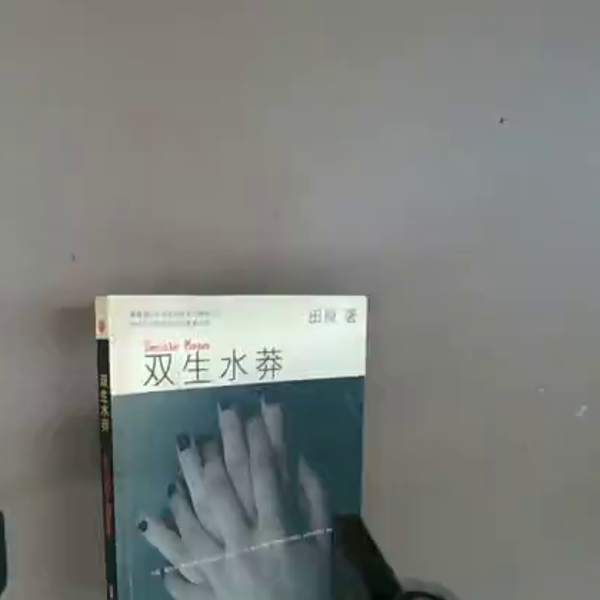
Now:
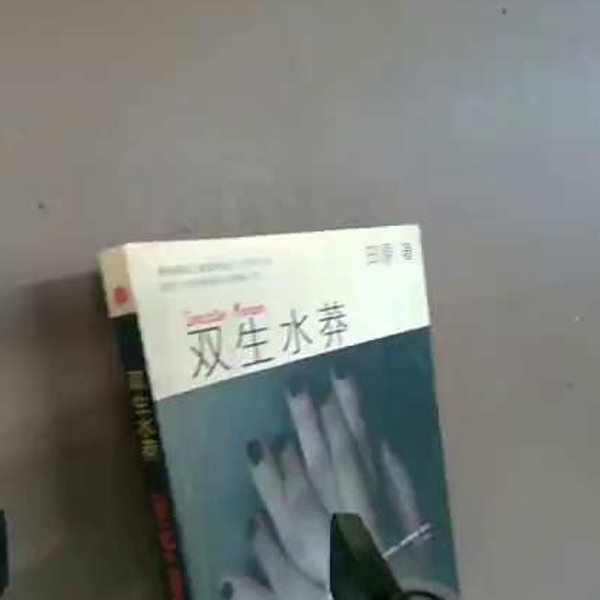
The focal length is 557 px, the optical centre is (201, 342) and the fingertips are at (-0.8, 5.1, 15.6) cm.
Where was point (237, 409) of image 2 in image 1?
[175, 411]
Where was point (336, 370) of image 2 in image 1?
[265, 397]
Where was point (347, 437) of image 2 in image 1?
[267, 447]
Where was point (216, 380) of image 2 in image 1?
[161, 389]
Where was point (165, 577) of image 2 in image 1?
[104, 507]
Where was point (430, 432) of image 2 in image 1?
[352, 458]
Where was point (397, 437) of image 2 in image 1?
[316, 456]
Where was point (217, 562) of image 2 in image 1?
[140, 505]
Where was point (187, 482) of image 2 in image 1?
[127, 450]
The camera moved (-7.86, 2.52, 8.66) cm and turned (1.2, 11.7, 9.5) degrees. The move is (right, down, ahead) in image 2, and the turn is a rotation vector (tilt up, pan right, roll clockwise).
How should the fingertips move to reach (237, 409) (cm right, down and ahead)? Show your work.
Same point in image 1: (175, 411)
Lens distortion: small
With the camera's turn undone = (175, 411) rotated by (-1.2, -11.7, -9.5) degrees = (72, 438)
Disparity in x = 72 - 237 = -165 px
Pixels from centre = 72 - 201 = -129 px
Depth = (focal length * move right - pixels from centre * move ahead) / disparity = (557 * (-7.86) - (-129) * 8.66) / (-165) = (-4378.02 - (-1117.14)) / (-165) = -3260.88 / (-165) = 19.8 cm
Right of the camera = (x - centre x) * depth / focal length = (237 - 201) * 19.8 / 557 = 1.3 cm
Down from the camera = (y - centre y) * depth / focal length = (409 - 342) * 19.8 / 557 = 2.4 cm
Offset = (right, down, depth) - fingertips = (1.3, 2.4, 19.8) - (-0.8, 5.1, 15.6) = (2.1, -2.7, 4.2) cm
Between the fingers? no
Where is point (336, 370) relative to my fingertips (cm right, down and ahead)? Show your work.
Same point in image 1: (265, 397)
Lens distortion: small
With the camera's turn undone = (265, 397) rotated by (-1.2, -11.7, -9.5) degrees = (161, 407)
Disparity in x = 161 - 336 = -175 px
Pixels from centre = 161 - 201 = -40 px
Depth = (focal length * move right - pixels from centre * move ahead) / disparity = (557 * (-7.86) - (-40) * 8.66) / (-175) = (-4378.02 - (-346.4)) / (-175) = -4031.62 / (-175) = 23.0 cm
Right of the camera = (x - centre x) * depth / focal length = (336 - 201) * 23.0 / 557 = 5.6 cm
Down from the camera = (y - centre y) * depth / focal length = (370 - 342) * 23.0 / 557 = 1.2 cm
Offset = (right, down, depth) - fingertips = (5.6, 1.2, 23.0) - (-0.8, 5.1, 15.6) = (6.4, -3.9, 7.4) cm
Between the fingers? no
